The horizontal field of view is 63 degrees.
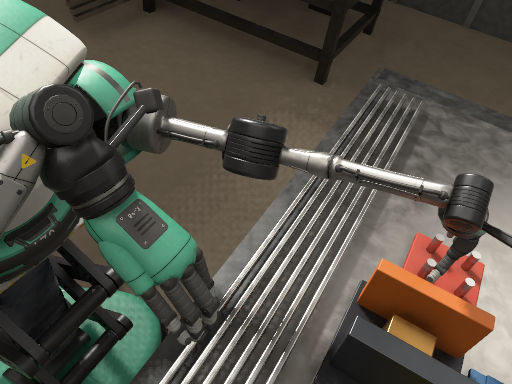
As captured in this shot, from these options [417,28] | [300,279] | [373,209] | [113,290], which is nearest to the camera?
[300,279]

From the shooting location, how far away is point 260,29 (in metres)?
2.895

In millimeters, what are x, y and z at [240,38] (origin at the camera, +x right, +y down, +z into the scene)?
(-120, -1184, 3210)

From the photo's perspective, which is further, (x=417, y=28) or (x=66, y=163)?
(x=417, y=28)

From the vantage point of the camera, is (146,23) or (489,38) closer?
(146,23)

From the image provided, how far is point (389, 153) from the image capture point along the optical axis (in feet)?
3.947

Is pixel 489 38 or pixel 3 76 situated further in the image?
pixel 489 38

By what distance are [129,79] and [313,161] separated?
7.479 feet

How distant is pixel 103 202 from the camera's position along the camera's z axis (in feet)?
1.169

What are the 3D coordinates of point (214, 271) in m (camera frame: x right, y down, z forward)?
(-0.176, 0.336, 1.761)

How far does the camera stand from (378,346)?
621 mm

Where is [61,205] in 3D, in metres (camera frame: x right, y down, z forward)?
(-0.327, 0.023, 0.699)

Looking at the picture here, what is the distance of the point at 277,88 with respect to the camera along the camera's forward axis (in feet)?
9.170

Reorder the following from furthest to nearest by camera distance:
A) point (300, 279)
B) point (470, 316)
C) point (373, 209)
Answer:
point (373, 209) → point (300, 279) → point (470, 316)

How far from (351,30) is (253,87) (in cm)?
93.2

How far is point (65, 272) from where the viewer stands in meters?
1.055

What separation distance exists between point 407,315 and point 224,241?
119.9 cm

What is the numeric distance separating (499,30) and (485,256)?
3705 millimetres

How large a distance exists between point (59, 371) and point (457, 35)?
4.042 metres

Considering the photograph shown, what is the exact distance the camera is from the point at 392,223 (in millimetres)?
1015

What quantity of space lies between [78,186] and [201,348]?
0.495m

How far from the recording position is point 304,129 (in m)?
2.523

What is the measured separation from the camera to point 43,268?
923 mm
